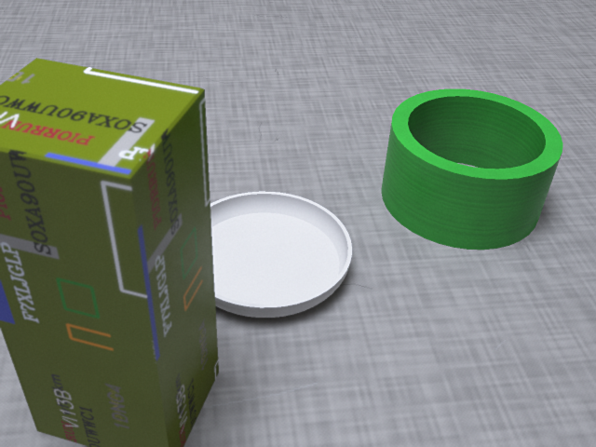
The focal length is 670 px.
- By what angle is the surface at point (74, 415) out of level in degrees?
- 90°
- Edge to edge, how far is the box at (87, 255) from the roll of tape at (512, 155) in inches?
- 6 inches
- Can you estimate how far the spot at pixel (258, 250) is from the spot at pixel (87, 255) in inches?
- 7 inches
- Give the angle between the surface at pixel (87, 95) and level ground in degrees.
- 0°
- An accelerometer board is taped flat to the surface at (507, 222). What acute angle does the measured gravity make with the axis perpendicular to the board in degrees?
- 90°
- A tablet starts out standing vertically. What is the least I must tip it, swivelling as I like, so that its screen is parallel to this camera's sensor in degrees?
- 40°
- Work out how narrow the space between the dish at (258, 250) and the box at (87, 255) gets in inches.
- 1 inch
